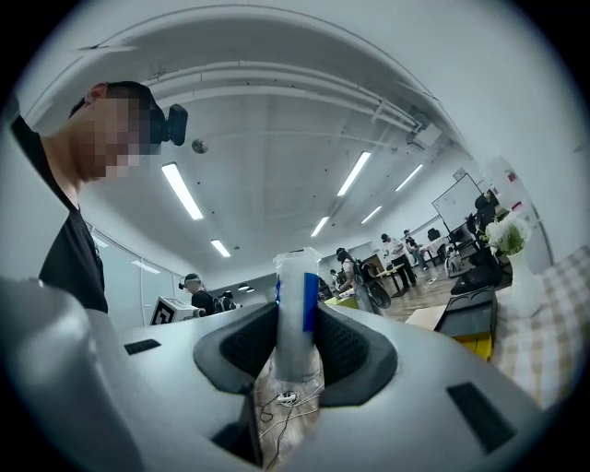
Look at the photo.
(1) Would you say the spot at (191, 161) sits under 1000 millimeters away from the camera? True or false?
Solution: False.
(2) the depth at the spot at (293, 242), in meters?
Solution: Around 6.042 meters.
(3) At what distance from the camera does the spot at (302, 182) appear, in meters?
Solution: Around 3.689 meters.
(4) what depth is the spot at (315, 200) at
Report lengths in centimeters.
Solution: Around 455.8 centimeters.
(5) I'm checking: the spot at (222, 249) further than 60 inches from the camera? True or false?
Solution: True.
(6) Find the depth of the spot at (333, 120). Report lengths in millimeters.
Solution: Around 2271 millimeters.
